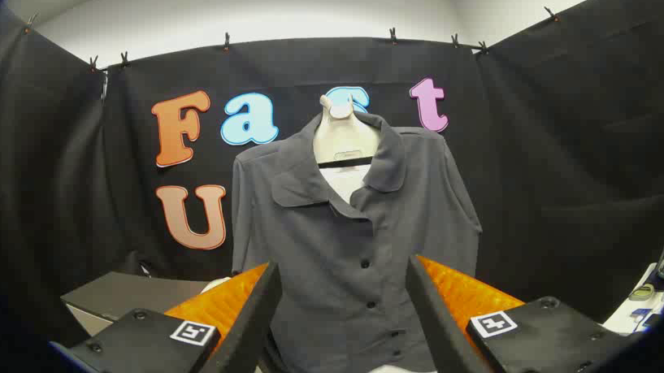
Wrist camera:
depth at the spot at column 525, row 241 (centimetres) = 107.5
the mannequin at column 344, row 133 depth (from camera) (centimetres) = 47.8
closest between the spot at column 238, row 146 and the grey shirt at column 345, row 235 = grey shirt at column 345, row 235
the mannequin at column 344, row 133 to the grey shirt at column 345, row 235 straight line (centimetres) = 20.8
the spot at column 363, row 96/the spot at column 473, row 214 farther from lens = spot at column 363, row 96
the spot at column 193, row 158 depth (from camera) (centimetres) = 105.9
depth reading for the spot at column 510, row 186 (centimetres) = 117.5
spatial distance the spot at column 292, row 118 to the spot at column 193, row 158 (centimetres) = 48.6
